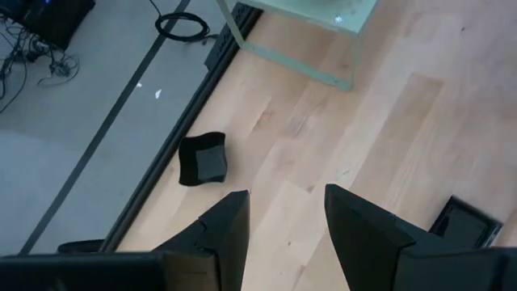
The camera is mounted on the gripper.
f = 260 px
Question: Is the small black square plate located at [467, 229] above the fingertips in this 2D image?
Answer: No.

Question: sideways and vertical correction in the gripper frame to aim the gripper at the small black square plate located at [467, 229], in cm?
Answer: Right by 26.3 centimeters and down by 16.2 centimeters.

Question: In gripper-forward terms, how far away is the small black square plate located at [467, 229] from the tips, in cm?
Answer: 19.0 centimeters.

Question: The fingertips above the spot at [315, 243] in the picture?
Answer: Yes.

